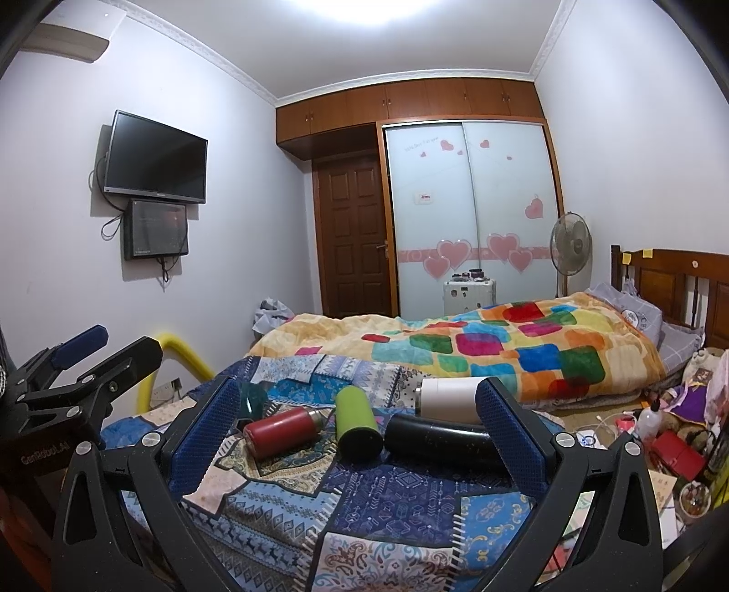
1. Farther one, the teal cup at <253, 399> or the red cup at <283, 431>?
the teal cup
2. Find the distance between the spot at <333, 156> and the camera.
114.0 inches
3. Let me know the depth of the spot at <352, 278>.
121.1 inches
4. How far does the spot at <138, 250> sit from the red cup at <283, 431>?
47.2 inches
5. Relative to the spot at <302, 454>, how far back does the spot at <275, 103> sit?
73.9 inches
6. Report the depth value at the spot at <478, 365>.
29.9 inches
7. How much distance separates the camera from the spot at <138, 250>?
40.3 inches
